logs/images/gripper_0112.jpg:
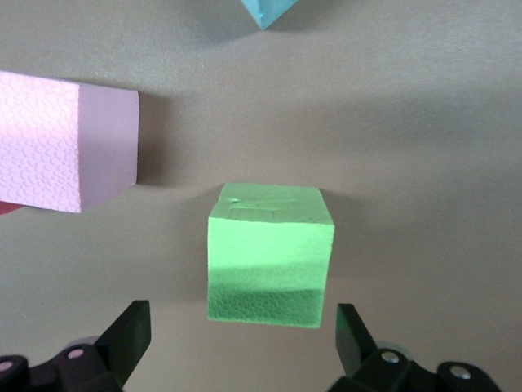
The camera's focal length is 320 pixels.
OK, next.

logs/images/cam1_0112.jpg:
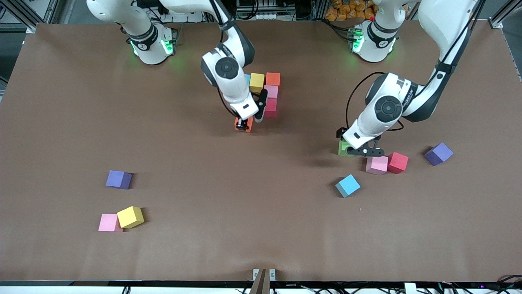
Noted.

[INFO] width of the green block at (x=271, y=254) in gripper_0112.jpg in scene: 0.060 m
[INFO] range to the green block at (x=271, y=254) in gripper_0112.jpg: 0.155 m
